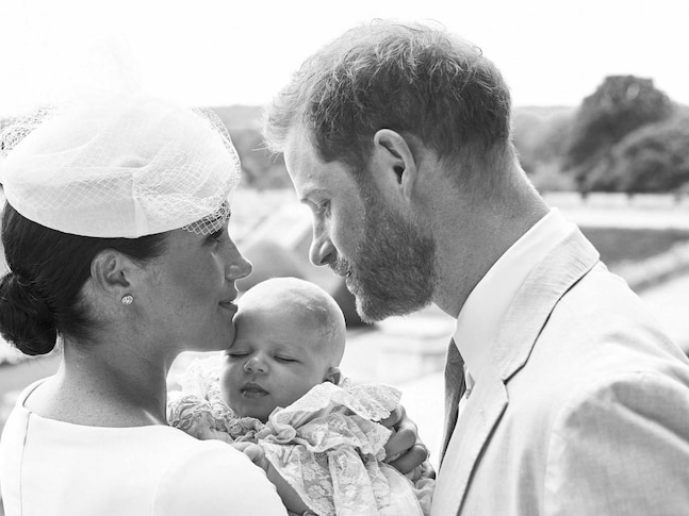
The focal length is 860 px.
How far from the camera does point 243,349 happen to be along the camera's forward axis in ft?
6.60

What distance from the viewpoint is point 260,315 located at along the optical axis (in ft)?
6.70

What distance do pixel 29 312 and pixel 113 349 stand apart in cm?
18

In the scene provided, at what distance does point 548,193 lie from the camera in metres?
39.3

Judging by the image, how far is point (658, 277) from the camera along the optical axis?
1618 centimetres

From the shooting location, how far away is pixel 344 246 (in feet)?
6.11

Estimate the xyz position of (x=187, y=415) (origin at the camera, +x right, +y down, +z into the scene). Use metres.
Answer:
(-0.34, 0.34, 1.86)

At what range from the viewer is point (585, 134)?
46186 mm

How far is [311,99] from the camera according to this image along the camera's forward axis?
5.98 feet

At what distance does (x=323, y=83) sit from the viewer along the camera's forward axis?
5.91 ft

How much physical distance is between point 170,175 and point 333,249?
17.6 inches

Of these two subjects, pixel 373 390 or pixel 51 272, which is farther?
pixel 373 390

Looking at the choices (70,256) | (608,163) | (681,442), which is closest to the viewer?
(681,442)

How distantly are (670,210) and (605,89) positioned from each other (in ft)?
57.8

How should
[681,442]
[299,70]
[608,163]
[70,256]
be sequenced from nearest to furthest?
[681,442] → [70,256] → [299,70] → [608,163]

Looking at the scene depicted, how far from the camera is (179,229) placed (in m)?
1.67

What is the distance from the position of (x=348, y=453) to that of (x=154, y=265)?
569mm

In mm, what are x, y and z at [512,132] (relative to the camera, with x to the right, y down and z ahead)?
(350, -262, 1821)

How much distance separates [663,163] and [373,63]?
40.7m

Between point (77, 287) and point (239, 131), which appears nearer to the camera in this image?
point (77, 287)

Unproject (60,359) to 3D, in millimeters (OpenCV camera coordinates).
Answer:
(-625, 222, 1872)

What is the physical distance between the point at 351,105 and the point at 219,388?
77 centimetres
